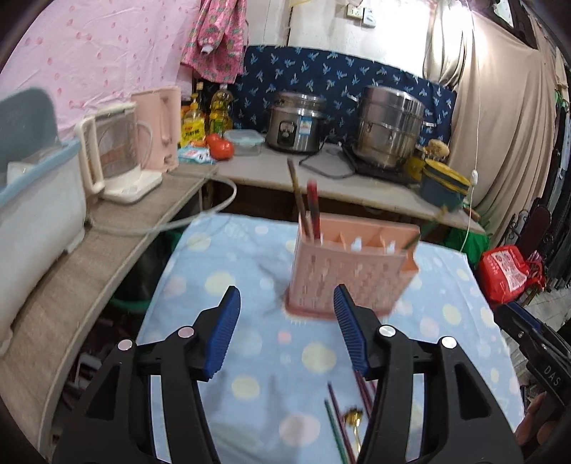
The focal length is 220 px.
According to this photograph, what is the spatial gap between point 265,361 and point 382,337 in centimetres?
23.4

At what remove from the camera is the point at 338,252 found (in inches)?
9.67

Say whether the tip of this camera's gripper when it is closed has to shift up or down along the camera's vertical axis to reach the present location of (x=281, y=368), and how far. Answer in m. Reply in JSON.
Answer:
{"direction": "down", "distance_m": 0.144}

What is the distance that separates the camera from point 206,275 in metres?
0.36

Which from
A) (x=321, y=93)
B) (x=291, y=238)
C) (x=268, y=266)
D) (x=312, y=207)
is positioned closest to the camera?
(x=312, y=207)

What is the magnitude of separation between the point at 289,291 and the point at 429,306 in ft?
0.93

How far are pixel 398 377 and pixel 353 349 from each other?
3.1 cm

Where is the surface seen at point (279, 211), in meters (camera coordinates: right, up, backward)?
(-0.023, 0.075, -0.804)

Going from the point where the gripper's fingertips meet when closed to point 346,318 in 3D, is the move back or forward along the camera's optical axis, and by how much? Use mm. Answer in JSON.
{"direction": "back", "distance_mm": 34}

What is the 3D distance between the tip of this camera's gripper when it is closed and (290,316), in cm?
21.1

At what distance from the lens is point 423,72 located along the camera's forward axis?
2.794 ft

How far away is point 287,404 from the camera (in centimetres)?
20.6

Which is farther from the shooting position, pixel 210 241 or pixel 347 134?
pixel 347 134

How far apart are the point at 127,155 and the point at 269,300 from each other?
0.44 meters

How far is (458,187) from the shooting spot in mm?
617

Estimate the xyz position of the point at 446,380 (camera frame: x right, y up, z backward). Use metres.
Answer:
(0.051, -0.048, -0.043)

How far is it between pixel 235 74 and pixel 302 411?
1213 mm

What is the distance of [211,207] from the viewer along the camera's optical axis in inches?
32.16

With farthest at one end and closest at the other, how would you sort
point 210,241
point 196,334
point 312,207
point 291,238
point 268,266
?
point 291,238
point 210,241
point 268,266
point 312,207
point 196,334

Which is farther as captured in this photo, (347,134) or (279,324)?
(347,134)

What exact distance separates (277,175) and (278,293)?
43.0 centimetres

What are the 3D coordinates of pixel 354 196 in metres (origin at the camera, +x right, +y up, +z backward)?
(0.207, 0.105, -0.638)

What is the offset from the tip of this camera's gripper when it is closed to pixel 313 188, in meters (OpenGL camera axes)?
(0.024, 0.071, -0.052)

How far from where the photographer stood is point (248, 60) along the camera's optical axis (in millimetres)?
870

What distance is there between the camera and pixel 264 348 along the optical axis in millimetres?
271

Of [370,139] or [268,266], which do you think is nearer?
[268,266]

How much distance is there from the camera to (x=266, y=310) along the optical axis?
323 mm
